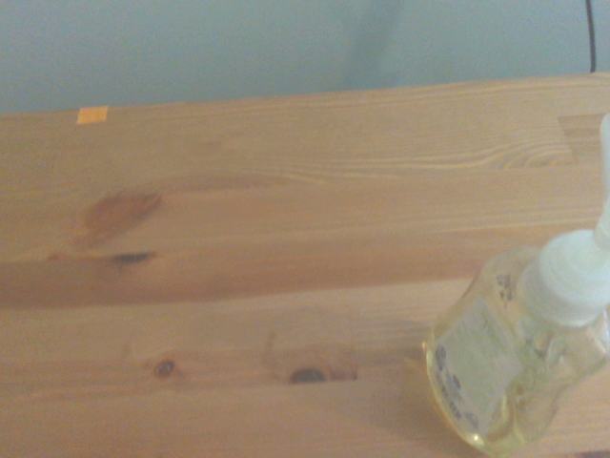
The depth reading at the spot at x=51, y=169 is 403 mm.
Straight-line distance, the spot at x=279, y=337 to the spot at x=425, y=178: 146 mm.
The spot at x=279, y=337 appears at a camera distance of 332 mm.
